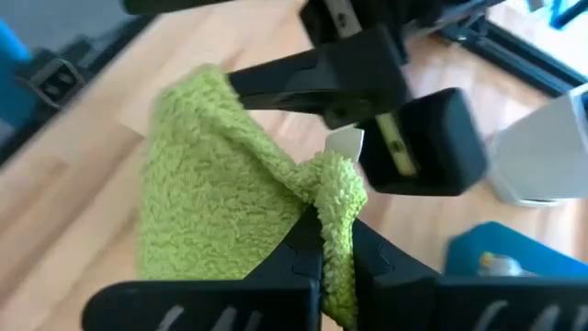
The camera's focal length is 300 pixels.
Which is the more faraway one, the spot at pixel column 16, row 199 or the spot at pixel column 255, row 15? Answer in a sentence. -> Between the spot at pixel column 16, row 199 and the spot at pixel column 255, row 15, the object deeper in the scene is the spot at pixel column 255, row 15.
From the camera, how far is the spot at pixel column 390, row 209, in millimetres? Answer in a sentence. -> The depth of the spot at pixel column 390, row 209 is 401 mm.
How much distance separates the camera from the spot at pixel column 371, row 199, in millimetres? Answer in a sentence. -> The camera's distance to the spot at pixel column 371, row 199 comes out to 399 mm.
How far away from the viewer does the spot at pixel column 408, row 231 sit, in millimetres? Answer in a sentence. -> The spot at pixel column 408, row 231 appears at a camera distance of 396 mm.
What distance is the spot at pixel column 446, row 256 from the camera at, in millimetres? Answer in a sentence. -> The camera sees the spot at pixel column 446, row 256 at a depth of 397 mm.
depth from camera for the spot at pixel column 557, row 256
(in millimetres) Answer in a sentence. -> The range from the camera to the spot at pixel column 557, row 256 is 377 mm.
